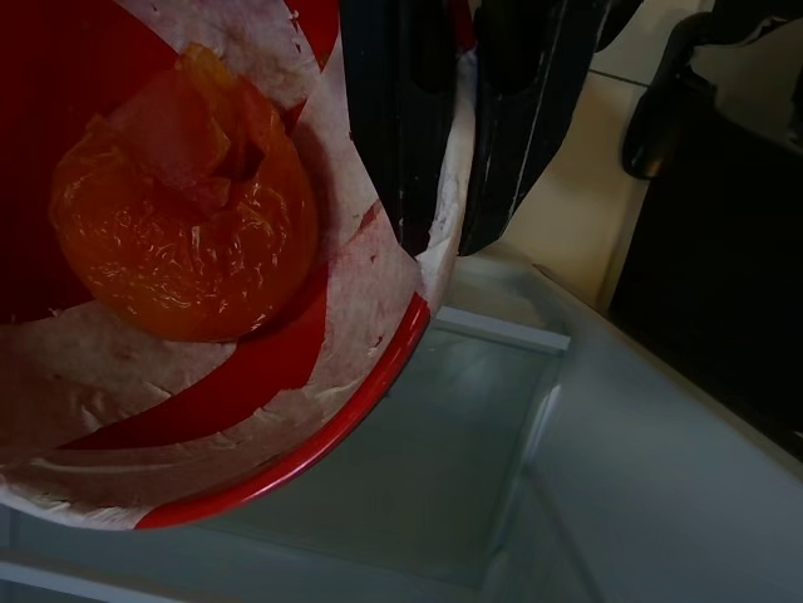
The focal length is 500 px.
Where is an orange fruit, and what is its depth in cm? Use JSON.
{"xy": [185, 212], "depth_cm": 13.8}
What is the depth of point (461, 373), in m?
0.44
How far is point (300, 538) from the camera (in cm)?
46.0
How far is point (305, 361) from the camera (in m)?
0.15
